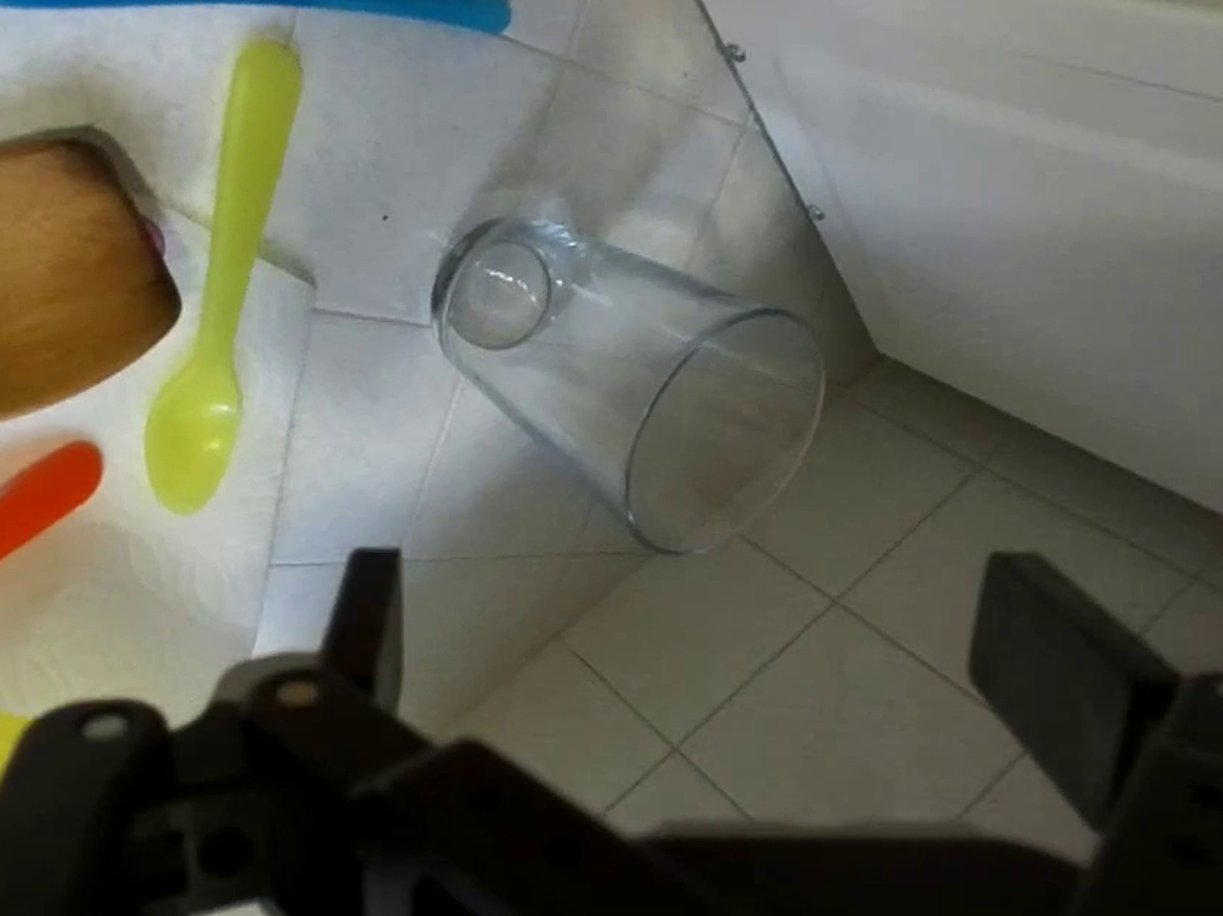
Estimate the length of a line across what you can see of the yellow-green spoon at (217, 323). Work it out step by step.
Actual span ≈ 15.7 cm
Edges: (171, 509), (286, 46)
Span in the image = √((286 − 171)² + (509 − 46)²) = 477 px
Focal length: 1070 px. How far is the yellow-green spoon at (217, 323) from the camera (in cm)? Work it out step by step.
Distance from the camera = focal length × actual span / span in the image = 1070 × 15.7 / 477 = 35.2 cm
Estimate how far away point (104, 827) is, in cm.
9.3
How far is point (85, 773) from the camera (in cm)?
10.0
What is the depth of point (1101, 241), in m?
0.350
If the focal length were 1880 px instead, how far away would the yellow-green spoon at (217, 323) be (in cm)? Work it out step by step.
Distance from the camera = focal length × actual span / span in the image = 1880 × 15.7 / 477 = 61.9 cm
